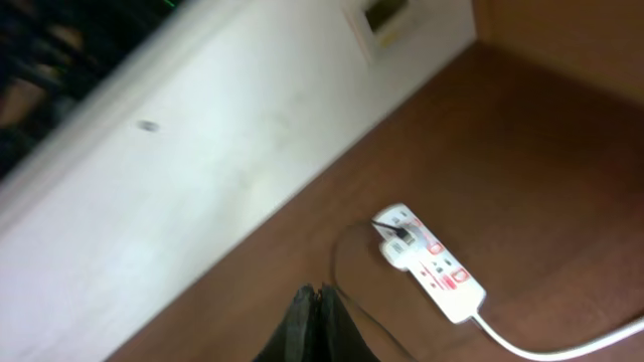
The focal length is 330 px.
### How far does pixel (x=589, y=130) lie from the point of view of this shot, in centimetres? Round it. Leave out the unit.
51

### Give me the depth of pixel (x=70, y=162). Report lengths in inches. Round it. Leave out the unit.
18

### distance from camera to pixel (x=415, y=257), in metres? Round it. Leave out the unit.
0.51

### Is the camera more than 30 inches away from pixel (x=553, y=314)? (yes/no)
no

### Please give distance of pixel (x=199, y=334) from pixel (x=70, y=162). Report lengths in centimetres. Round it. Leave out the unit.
41

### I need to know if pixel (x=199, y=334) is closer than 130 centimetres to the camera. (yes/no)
yes

